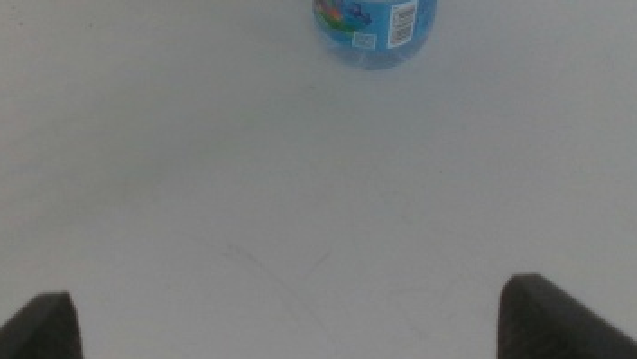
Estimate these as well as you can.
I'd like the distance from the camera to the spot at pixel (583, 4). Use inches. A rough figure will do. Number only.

18

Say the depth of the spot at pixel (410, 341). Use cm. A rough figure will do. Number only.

36

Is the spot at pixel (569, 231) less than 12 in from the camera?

No.

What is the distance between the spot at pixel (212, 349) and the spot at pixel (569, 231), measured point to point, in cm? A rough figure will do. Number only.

17

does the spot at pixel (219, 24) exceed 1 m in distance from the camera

No.

